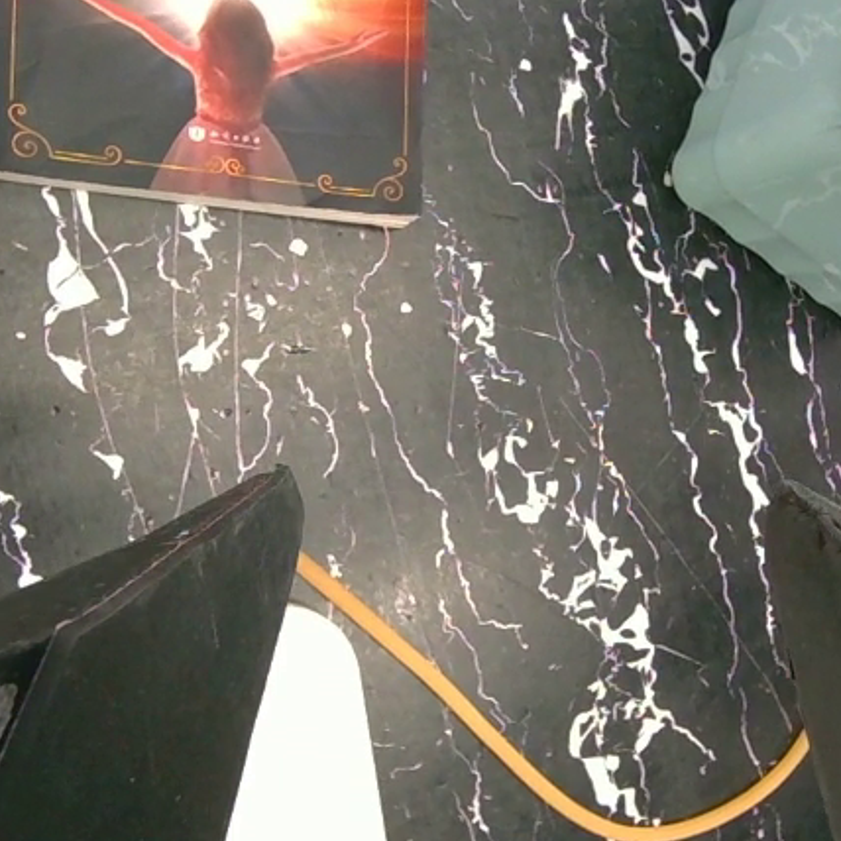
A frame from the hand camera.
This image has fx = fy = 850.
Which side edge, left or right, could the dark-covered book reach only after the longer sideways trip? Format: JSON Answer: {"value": "right"}
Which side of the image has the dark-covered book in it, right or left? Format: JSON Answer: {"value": "left"}
